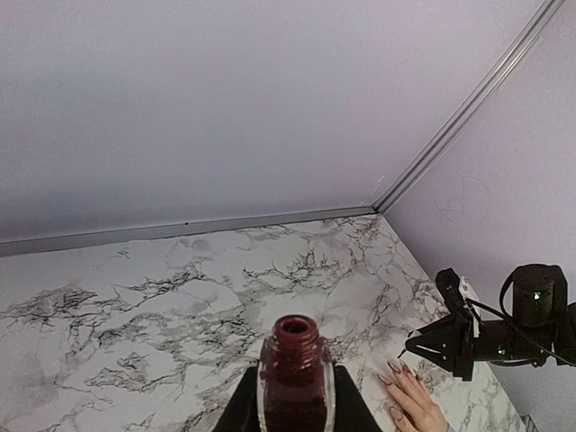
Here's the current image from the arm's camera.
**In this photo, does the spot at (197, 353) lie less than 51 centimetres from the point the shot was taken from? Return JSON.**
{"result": true}

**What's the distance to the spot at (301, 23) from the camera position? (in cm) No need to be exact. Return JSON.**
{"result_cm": 28}

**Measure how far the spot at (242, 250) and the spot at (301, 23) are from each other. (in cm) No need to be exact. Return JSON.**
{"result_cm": 31}

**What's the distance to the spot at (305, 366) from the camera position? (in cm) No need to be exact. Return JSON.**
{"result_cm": 7}

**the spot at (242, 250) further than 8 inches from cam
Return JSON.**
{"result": true}

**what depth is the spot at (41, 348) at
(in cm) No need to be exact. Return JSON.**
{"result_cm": 21}

